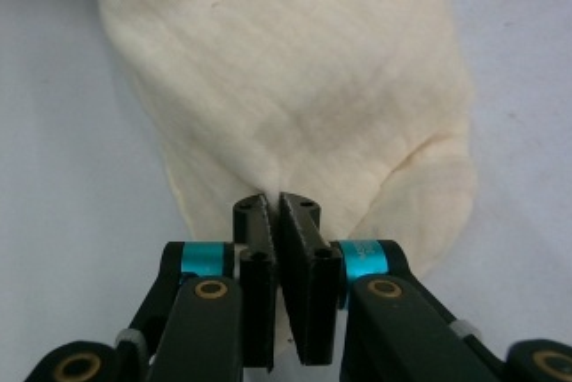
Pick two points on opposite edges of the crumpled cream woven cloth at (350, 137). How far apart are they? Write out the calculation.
True span ≈ 10.2 cm
Edges: (162, 137), (468, 137)
Apparent span = 468 − 162 = 306 px
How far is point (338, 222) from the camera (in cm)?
10.3
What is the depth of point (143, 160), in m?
0.140
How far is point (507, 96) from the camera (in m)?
0.130
